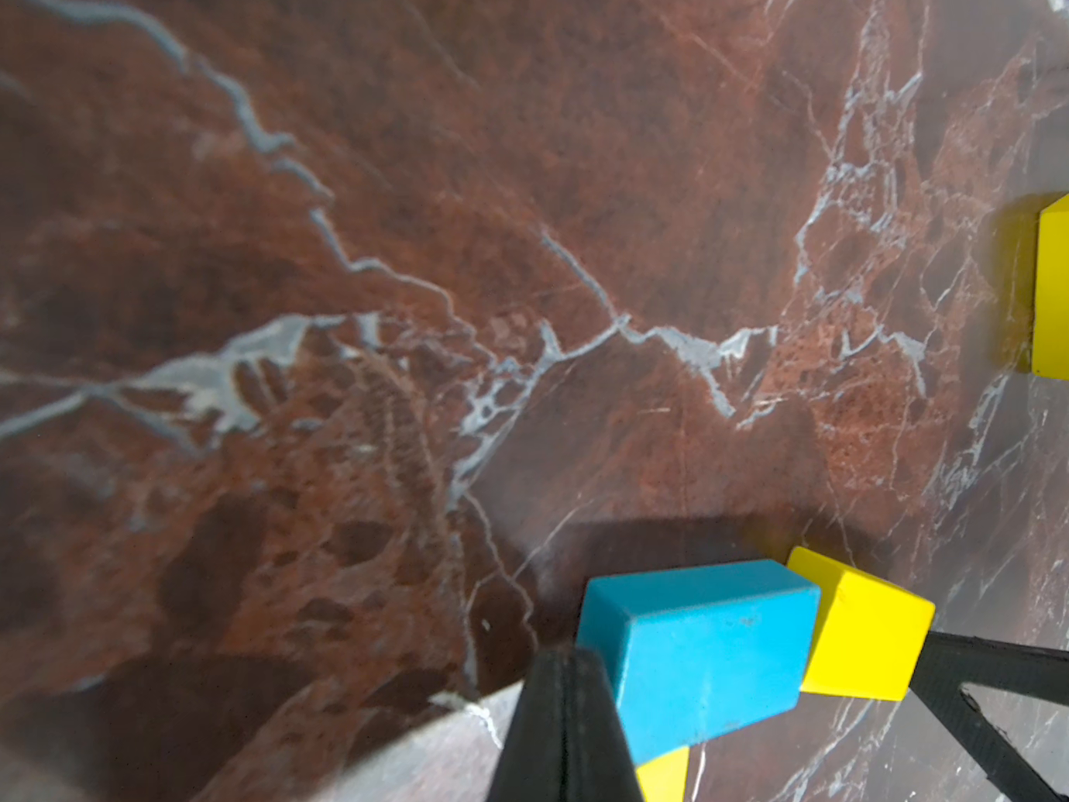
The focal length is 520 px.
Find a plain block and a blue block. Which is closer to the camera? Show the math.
Plain block: pixel (872, 617), depth ~ 13.8 cm
Blue block: pixel (702, 637), depth ~ 10.1 cm
Compare the depths: 10.1 < 13.8
Closer to the camera: blue block
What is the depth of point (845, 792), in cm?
18.3
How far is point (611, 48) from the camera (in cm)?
8.8
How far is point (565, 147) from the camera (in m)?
0.087
